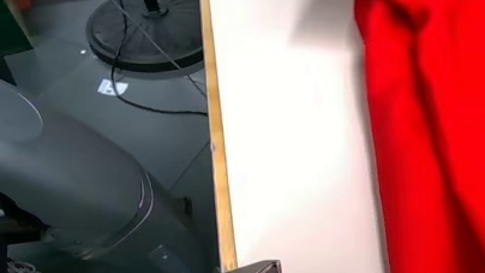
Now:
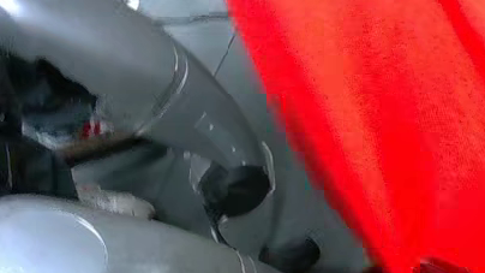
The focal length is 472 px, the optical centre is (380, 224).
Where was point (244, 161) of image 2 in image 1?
out of view
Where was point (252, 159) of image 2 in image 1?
out of view
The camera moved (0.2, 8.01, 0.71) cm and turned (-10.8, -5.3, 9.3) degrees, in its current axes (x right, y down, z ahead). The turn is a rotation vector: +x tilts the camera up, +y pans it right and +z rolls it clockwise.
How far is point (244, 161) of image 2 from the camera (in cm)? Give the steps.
In image 1: out of view, so can't triangulate
Depth by eye ≈ 59.4 cm
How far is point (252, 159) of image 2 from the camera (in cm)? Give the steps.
In image 1: out of view, so can't triangulate
Depth by eye ≈ 60.3 cm
